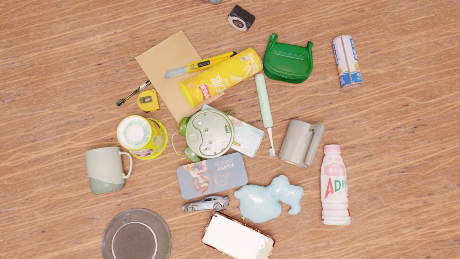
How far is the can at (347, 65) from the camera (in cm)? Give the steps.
Opposite edges: (341, 35), (352, 87)
Actual size ≈ 14.1 cm
Size in pixels = √((352 - 341)² + (87 - 35)²) = 53 px
Focal length ≈ 330 px
Depth = focal length · actual size / size in pixels = 330 · 14.1 / 53 = 87.8 cm
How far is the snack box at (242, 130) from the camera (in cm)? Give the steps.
Opposite edges: (200, 110), (262, 139)
Actual size ≈ 17.5 cm
Size in pixels = √((262 - 200)² + (139 - 110)²) = 68 px
Depth = focal length · actual size / size in pixels = 330 · 17.5 / 68 = 84.9 cm
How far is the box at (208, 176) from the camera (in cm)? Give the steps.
Opposite edges: (178, 183), (245, 167)
Actual size ≈ 17.2 cm
Size in pixels = √((245 - 178)² + (183 - 167)²) = 69 px
Depth = focal length · actual size / size in pixels = 330 · 17.2 / 69 = 82.3 cm
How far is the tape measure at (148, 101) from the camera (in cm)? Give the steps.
Opposite edges: (145, 90), (150, 112)
Actual size ≈ 5.9 cm
Size in pixels = √((150 - 145)² + (112 - 90)²) = 23 px
Depth = focal length · actual size / size in pixels = 330 · 5.9 / 23 = 84.7 cm
